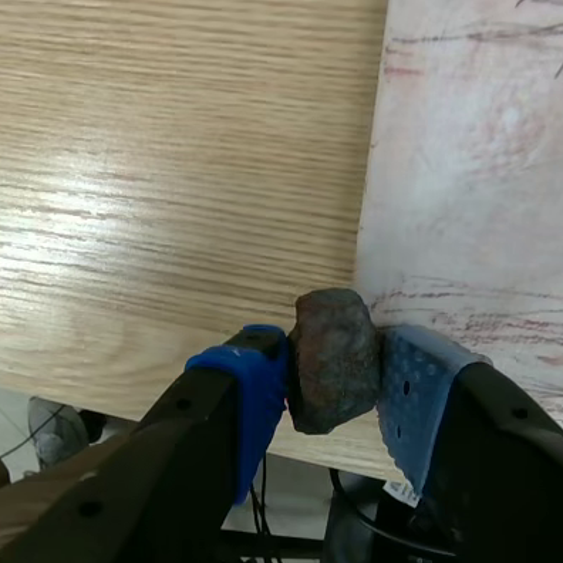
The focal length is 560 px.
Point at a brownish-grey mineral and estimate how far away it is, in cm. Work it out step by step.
Pixel: (333, 361)
Edge pixels: (290, 361), (380, 361)
Span in the image = 380 - 290 = 90 px
Physical span: about 2.3 cm
Depth = focal length * physical span / span in the image = 560 * 2.3 / 90 = 14.3 cm
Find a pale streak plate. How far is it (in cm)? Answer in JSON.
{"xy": [536, 188], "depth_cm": 10.2}
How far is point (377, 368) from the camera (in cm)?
14.3
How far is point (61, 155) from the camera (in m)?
0.129
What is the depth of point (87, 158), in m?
0.128
